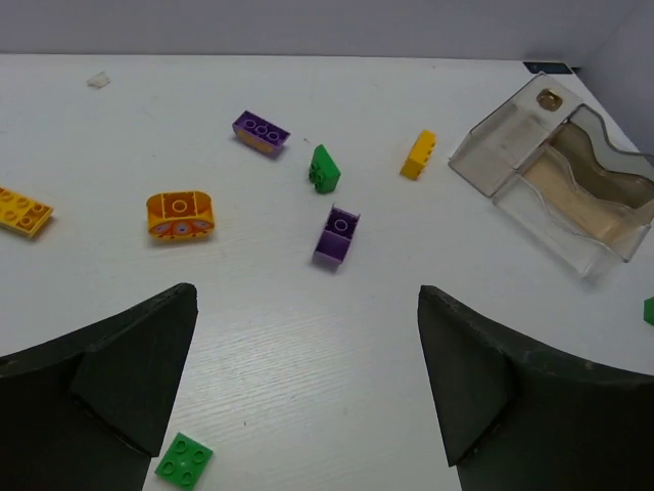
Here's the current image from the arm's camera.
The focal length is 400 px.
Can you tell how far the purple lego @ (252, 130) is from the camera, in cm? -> 48.5 cm from the camera.
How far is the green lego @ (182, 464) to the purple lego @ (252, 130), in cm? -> Around 35.9 cm.
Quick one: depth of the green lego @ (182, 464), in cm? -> Roughly 30.9 cm from the viewpoint.
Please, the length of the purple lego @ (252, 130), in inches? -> I'd guess 2.5 in.
